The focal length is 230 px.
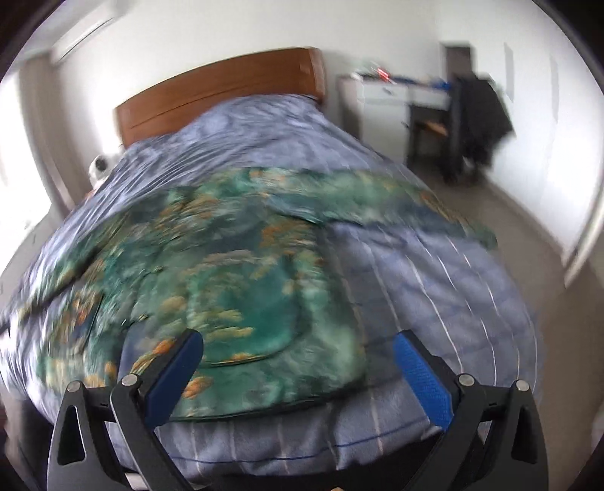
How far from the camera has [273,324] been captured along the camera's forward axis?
8.97 inches

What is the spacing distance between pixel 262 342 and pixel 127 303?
229 millimetres

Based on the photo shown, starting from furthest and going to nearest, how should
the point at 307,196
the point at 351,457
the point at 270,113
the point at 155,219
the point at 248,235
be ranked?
the point at 270,113 → the point at 155,219 → the point at 307,196 → the point at 248,235 → the point at 351,457

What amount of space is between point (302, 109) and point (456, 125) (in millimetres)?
1086

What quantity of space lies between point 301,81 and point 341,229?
68.37 inches

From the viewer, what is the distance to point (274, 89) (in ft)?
4.757

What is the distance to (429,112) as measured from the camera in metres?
1.501

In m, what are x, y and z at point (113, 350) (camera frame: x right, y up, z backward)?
(-0.242, -0.116, -0.216)

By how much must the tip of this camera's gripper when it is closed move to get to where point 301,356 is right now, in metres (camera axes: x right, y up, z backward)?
(0.001, -0.046, -0.063)

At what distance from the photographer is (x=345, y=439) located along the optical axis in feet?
0.552

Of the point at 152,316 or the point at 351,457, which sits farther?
the point at 152,316

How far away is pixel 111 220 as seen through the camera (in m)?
0.510

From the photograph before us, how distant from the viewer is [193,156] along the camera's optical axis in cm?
97.4

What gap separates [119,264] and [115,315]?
14.4 centimetres

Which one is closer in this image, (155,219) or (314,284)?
(314,284)

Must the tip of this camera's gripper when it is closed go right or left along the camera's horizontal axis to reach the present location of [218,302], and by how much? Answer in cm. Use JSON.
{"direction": "left", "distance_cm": 9.5}

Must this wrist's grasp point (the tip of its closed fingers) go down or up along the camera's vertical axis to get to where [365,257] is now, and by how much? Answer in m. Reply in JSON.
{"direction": "up", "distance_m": 0.043}

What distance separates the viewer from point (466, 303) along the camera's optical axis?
0.739 ft

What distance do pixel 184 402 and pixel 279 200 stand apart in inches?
14.36

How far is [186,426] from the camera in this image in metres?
0.185

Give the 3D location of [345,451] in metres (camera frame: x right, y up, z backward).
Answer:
(0.045, -0.180, -0.163)

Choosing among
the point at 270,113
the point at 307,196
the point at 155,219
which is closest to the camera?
the point at 307,196

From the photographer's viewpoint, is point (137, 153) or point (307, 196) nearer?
point (307, 196)

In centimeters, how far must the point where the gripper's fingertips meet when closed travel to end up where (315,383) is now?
7.5

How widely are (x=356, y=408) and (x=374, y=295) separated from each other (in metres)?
0.135

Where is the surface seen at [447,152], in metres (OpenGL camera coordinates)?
(1.110, 0.809, -1.327)

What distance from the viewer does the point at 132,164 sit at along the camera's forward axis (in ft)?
3.881
